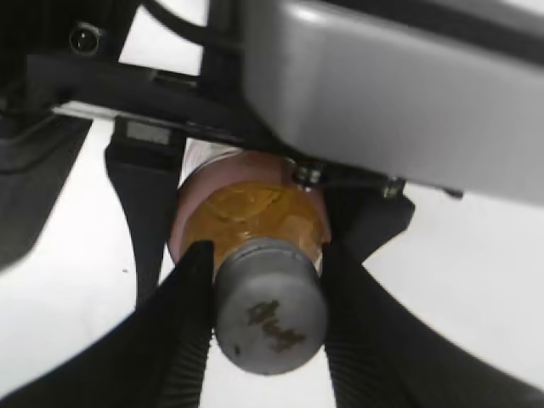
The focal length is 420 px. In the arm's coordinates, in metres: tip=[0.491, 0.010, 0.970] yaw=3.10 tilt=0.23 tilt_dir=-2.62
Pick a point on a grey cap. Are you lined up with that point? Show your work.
Grey cap: at (270, 307)
Where the gripper would land: (270, 276)
Offset right in the picture ~ -0.005 m
Offset up in the picture ~ 0.004 m
Picture right, in the arm's axes = (cos(yaw), sin(yaw)) = (cos(3.10), sin(3.10)) = (-0.999, 0.042)
Picture up, in the arm's axes = (-sin(yaw), cos(yaw)) = (-0.042, -0.999)
Move = offset right * picture right + offset up * picture up = -0.005 * (-0.999, 0.042) + 0.004 * (-0.042, -0.999) = (0.005, -0.004) m
New position = tip + move = (0.491, 0.010) + (0.005, -0.004) = (0.496, 0.006) m
Distance to move = sqrt(0.005**2 + (-0.004)**2) = 0.006 m
Lined up (within 0.02 m)? 0.006 < 0.02, so yes
